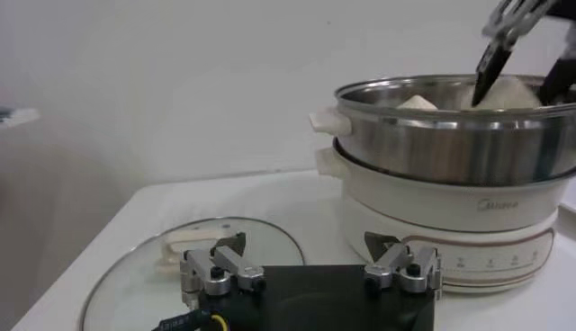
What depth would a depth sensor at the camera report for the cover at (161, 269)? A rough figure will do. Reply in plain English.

Maybe 388 mm.

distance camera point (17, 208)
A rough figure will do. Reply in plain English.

Roughly 706 mm from the viewpoint.

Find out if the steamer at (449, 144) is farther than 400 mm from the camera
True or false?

False.

